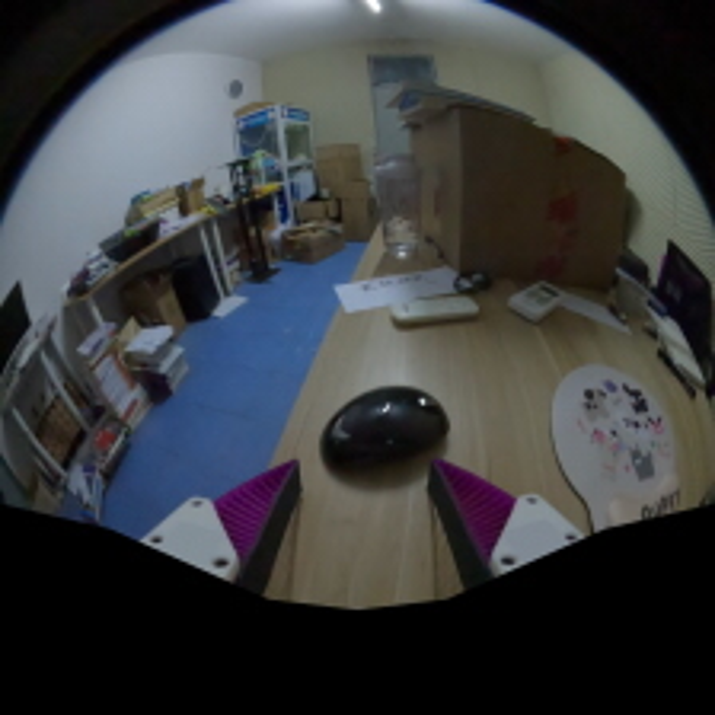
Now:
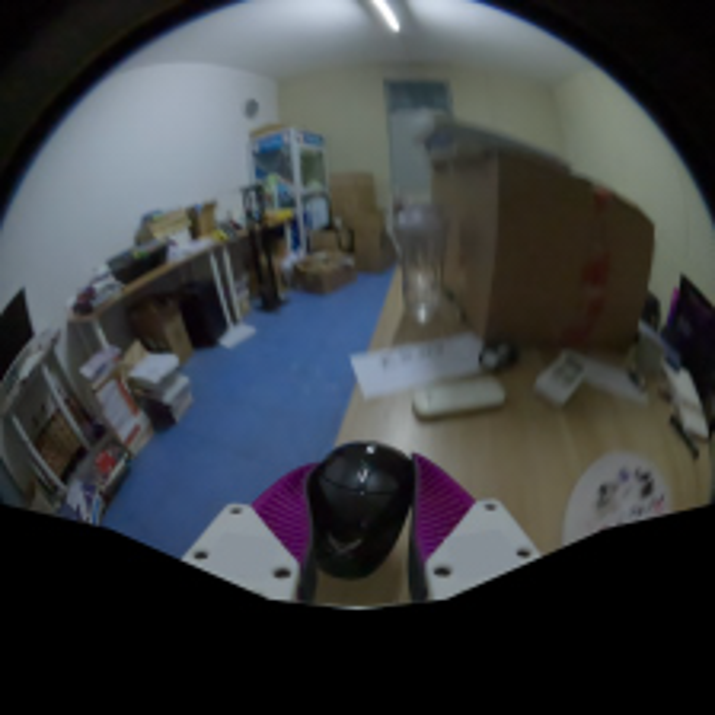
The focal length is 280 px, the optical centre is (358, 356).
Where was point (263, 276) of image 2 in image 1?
[253, 248]
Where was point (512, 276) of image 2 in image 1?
[480, 208]
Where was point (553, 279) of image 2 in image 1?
[521, 212]
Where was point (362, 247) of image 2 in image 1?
[349, 215]
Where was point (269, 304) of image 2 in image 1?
[260, 275]
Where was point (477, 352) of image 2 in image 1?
[452, 279]
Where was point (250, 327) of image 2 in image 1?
[242, 297]
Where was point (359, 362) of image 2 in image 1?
[341, 288]
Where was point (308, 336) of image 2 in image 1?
[298, 302]
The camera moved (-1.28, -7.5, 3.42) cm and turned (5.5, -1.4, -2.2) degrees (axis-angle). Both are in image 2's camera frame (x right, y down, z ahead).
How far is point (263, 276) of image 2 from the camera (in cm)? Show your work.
Match in image 1: (253, 248)
Lens distortion: too large to triangulate
Estimated depth ≈ 235.8 cm
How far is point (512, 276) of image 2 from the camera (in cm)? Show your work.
Match in image 1: (480, 208)
Lens distortion: too large to triangulate
Estimated depth ≈ 35.6 cm
